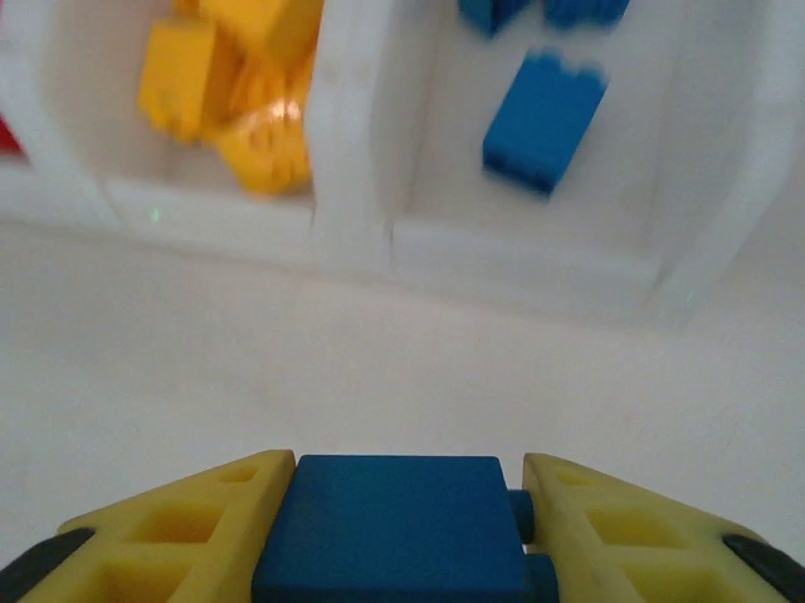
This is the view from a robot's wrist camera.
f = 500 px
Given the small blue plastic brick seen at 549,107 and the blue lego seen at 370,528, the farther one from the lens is the small blue plastic brick.
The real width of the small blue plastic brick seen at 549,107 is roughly 30 mm.
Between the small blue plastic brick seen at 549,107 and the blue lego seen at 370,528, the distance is 156 mm.
